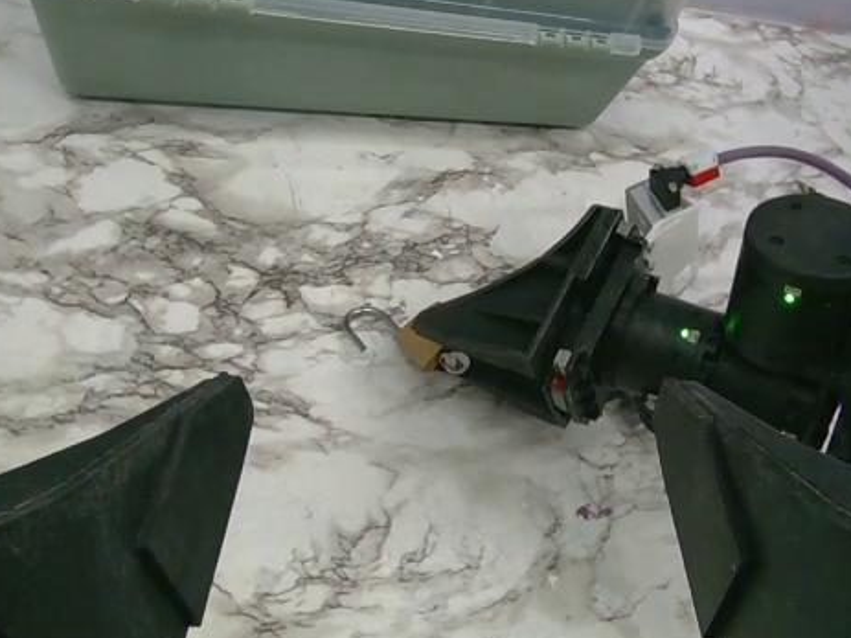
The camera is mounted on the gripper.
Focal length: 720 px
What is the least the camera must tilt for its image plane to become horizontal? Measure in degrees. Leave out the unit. 33
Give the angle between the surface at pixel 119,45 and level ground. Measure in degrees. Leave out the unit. 78
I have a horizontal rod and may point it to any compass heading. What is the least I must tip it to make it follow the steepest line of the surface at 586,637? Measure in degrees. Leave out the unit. 0
